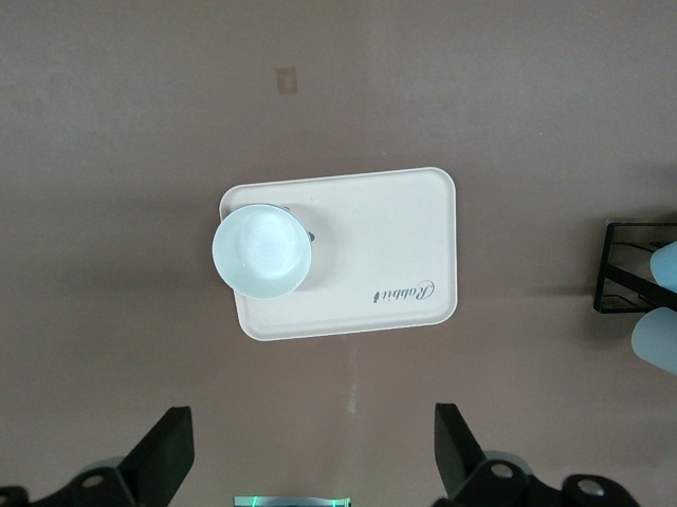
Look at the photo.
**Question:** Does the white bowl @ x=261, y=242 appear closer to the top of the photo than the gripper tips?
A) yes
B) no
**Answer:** A

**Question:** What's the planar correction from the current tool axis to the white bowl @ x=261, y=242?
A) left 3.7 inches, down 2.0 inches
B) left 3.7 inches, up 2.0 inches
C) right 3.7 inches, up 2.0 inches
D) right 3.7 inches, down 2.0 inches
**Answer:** B

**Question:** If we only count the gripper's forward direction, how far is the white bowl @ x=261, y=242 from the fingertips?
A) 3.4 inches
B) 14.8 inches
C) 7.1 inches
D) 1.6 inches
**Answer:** B

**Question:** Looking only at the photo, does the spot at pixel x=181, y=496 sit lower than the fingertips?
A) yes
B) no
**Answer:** A

